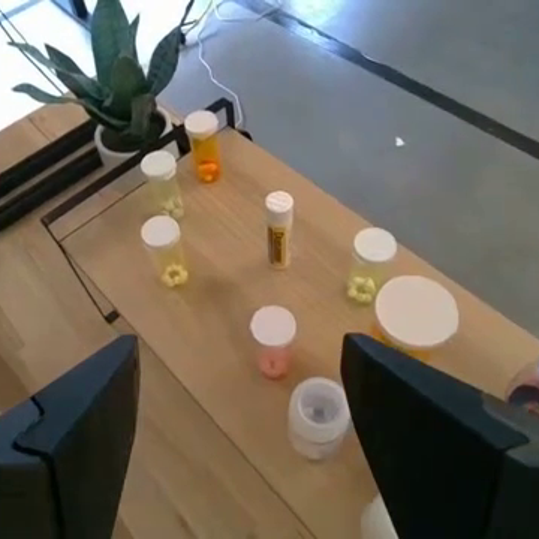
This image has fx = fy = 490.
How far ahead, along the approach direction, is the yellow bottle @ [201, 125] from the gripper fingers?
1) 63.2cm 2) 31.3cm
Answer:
2
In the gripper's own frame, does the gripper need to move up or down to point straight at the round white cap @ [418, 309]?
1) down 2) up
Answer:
1
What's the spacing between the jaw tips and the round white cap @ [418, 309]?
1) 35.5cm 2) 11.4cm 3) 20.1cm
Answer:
3
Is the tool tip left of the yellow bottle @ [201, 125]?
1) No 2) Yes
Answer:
1
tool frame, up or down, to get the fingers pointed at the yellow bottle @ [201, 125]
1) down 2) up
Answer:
2
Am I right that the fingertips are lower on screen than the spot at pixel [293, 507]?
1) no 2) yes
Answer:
1
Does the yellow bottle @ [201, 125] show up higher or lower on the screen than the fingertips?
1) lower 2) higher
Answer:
2
